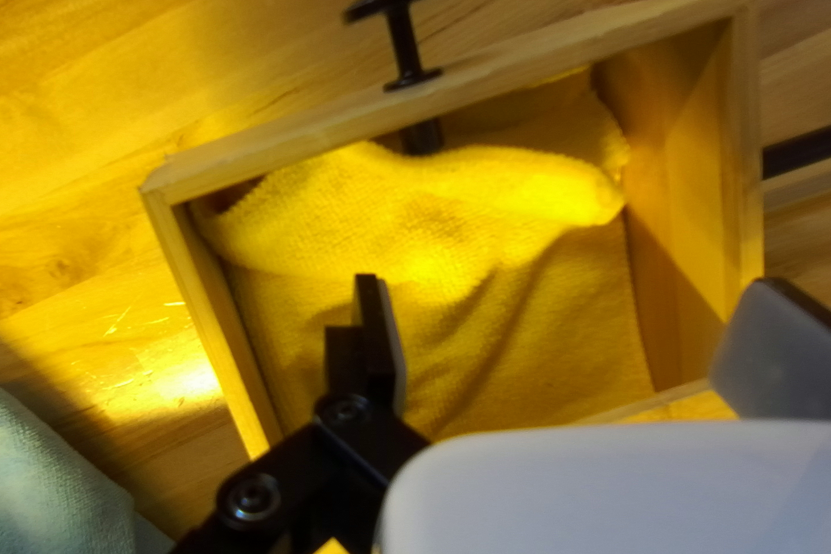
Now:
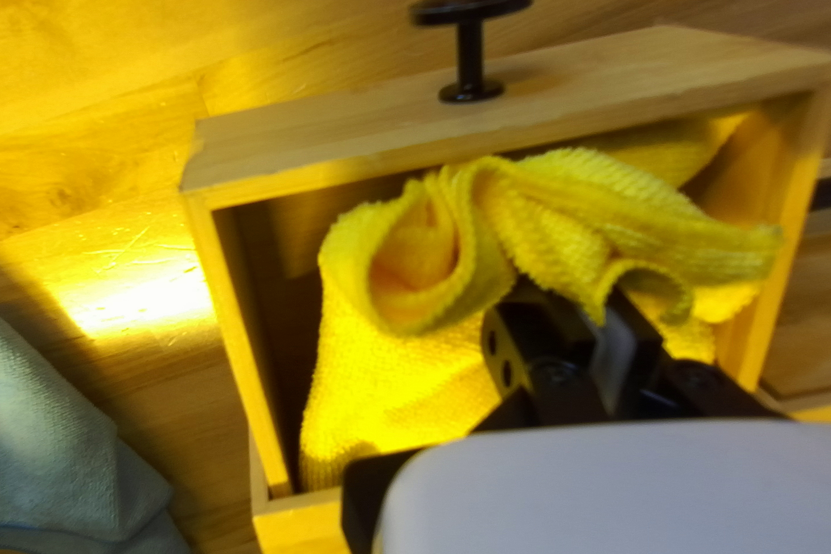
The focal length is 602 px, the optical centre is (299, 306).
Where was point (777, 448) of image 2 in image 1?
on the gripper
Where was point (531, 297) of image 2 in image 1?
moved
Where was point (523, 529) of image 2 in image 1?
on the gripper
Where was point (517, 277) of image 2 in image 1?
moved
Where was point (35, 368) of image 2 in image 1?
[46, 441]
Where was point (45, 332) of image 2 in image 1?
[56, 407]
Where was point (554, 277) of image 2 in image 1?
moved
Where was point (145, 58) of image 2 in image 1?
[127, 127]
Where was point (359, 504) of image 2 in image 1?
on the gripper
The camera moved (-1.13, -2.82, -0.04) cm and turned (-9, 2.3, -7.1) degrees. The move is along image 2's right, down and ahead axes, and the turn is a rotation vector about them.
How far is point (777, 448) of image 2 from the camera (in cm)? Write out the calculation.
Same point in image 1: it moves with the camera, so can't triangulate
Depth: about 7.4 cm
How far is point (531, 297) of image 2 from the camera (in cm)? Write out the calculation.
Same point in image 1: it moved, so can't triangulate
Depth: about 13.5 cm
